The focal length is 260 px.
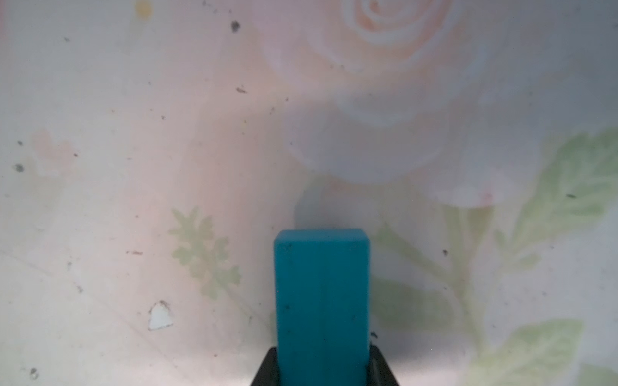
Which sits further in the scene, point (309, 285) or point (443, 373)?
point (443, 373)

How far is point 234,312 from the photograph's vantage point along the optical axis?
0.100 m

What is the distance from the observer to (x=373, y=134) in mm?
94

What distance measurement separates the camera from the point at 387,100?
9.3 centimetres

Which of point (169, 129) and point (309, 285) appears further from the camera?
point (169, 129)

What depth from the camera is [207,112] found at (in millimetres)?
96

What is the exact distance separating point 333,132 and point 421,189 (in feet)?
0.124

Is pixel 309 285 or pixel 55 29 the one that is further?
pixel 55 29

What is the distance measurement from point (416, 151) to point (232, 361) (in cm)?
10.5

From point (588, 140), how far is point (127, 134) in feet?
0.552

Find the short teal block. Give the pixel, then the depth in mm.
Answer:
(321,290), 76 mm

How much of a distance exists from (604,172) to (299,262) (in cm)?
11.5

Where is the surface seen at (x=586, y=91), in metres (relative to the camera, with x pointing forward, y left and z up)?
(0.091, -0.099, 0.033)

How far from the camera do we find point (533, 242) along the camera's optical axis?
0.310 feet

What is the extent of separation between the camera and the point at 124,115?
9.7 cm

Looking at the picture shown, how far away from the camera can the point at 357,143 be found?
0.095 meters

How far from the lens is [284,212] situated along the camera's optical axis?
0.319 feet

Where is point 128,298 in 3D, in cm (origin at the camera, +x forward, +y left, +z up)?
(10.2, 7.2, -3.9)

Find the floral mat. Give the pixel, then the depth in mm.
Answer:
(105, 170), 99 mm
